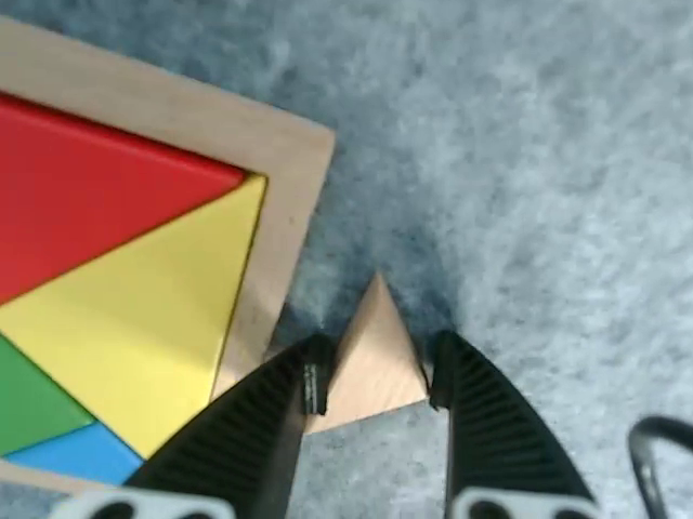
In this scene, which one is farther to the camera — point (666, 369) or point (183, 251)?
point (666, 369)

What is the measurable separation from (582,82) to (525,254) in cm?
3.5

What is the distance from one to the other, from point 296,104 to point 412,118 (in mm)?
21

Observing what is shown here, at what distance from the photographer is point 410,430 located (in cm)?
13.5

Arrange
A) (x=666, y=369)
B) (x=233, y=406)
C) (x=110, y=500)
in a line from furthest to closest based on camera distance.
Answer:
(x=666, y=369) → (x=233, y=406) → (x=110, y=500)

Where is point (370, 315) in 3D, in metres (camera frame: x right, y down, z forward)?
(0.003, 0.012, 0.106)

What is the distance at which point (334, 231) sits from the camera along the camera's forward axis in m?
0.102

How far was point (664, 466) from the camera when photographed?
14.2cm

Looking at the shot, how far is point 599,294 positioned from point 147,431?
11.4cm

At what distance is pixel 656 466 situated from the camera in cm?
14.2

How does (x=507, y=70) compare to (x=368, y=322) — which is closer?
(x=507, y=70)

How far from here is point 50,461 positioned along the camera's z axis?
131mm

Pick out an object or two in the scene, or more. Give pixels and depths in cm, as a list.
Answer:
- carpet (520,162): 9.4 cm
- wood triangle (370,371): 11.1 cm

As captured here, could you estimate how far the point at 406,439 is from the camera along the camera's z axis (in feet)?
0.451

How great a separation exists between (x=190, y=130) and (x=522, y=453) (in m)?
0.079

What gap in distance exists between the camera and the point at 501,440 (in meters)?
0.087

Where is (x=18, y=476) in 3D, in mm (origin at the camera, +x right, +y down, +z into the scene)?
(-95, 61, 137)

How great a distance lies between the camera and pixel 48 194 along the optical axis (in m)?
0.089
